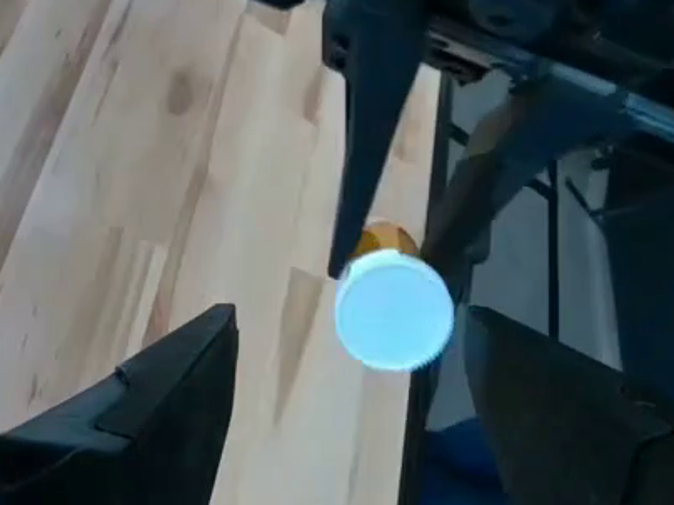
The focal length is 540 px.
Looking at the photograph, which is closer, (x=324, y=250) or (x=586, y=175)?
(x=324, y=250)

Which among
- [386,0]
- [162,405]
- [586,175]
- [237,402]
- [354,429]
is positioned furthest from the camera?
[586,175]

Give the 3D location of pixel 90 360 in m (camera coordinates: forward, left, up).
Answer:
(0.313, 0.145, -0.064)

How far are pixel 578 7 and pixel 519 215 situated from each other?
208.4cm

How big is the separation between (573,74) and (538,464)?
0.12 m

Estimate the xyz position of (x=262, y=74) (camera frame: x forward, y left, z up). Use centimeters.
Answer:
(43.1, 6.1, 14.5)

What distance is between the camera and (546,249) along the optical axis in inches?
86.68

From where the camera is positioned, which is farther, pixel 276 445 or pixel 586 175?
pixel 586 175

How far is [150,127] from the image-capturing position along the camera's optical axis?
36.3 cm

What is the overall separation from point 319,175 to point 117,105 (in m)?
0.17

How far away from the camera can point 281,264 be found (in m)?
0.41

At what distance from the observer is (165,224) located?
1.172 ft

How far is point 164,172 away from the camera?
14.28 inches

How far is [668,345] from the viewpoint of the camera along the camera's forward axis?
1.99 metres

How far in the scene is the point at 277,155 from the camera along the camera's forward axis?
42.5cm

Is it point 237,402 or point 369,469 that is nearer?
point 237,402

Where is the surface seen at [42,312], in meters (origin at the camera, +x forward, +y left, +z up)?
(0.301, 0.169, -0.034)

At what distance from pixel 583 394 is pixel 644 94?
4.98 inches

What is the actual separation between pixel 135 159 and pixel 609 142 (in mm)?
286

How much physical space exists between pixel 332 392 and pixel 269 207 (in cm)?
15.0

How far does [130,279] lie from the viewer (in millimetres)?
336

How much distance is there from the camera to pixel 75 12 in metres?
0.34

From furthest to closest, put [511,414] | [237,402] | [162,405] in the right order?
1. [237,402]
2. [511,414]
3. [162,405]
